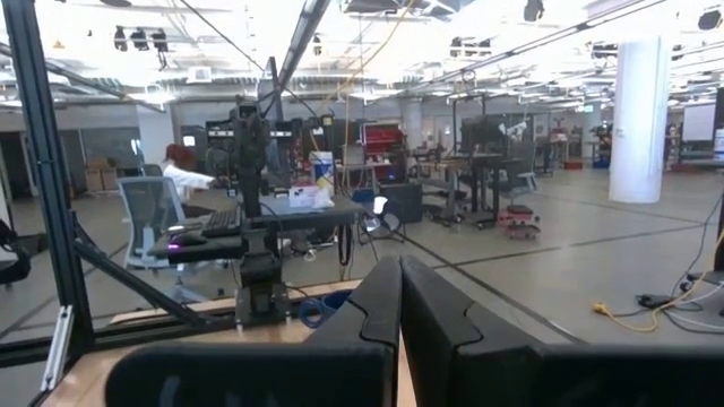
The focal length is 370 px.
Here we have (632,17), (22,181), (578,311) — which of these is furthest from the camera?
(632,17)

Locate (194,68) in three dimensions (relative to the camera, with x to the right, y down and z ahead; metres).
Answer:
(-2.089, -1.696, 4.504)

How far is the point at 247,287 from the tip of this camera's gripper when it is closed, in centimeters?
80.7

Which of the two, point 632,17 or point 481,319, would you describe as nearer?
point 481,319

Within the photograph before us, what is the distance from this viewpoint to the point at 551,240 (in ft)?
13.754

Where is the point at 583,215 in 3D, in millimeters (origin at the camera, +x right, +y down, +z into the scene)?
(3034, 133, 5038)

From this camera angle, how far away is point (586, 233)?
4336 mm

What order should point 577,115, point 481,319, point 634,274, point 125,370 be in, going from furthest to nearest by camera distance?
point 577,115, point 634,274, point 481,319, point 125,370

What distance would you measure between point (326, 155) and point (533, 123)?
4236 millimetres

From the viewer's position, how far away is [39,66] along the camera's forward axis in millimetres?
657

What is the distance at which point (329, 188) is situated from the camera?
1.608 meters

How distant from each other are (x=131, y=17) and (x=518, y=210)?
518.5 centimetres

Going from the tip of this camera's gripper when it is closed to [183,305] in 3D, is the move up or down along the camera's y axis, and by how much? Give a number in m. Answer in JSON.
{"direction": "down", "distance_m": 0.202}

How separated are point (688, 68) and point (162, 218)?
642.4 centimetres

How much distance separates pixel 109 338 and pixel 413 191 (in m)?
4.207

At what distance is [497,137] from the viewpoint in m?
4.914

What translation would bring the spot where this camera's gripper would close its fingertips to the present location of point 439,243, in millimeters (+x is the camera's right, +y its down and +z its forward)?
(879, 424, 4190)

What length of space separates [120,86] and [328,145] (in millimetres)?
3984

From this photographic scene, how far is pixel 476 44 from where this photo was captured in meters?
4.831

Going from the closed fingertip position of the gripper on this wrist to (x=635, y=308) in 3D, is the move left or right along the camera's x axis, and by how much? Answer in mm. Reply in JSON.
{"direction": "right", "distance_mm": 1980}

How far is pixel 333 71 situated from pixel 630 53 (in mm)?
3839

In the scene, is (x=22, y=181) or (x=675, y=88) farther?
(x=675, y=88)

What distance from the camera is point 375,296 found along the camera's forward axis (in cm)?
7.7

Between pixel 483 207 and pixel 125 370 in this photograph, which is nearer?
pixel 125 370

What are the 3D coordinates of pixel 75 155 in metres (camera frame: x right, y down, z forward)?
(-3.419, -0.597, 4.314)

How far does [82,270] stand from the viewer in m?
0.733

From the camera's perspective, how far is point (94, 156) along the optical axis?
14.319 feet
